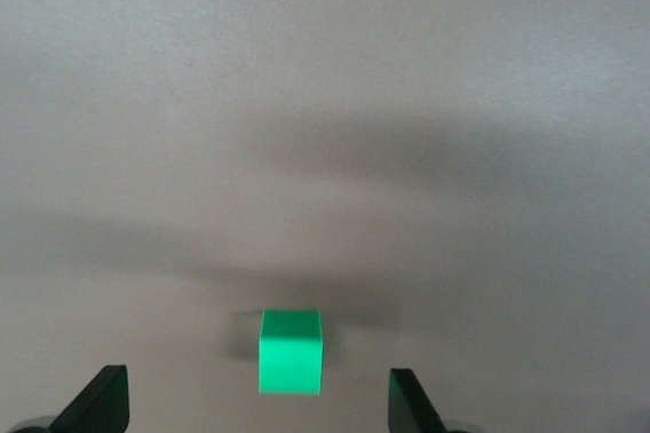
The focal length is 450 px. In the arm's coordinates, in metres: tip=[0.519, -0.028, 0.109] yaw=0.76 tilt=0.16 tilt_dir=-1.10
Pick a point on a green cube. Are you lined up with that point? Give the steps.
Green cube: at (290, 344)
Going straight down, the gripper lands at: (278, 286)
Offset right in the picture ~ 0.009 m
Offset up in the picture ~ -0.010 m
Picture right, in the arm's axes = (cos(yaw), sin(yaw)) = (cos(0.76), sin(0.76)) = (0.725, 0.689)
Picture up, in the arm's axes = (-sin(yaw), cos(yaw)) = (-0.689, 0.725)
Move = offset right * picture right + offset up * picture up = 0.009 * (0.725, 0.689) + (-0.010) * (-0.689, 0.725) = (0.013, -0.001) m
Target = tip + move = (0.519, -0.028) + (0.013, -0.001) = (0.532, -0.029) m
Distance to move = sqrt(0.013**2 + (-0.001)**2) = 0.013 m
Lined up (within 0.02 m)? 0.013 < 0.02, so yes
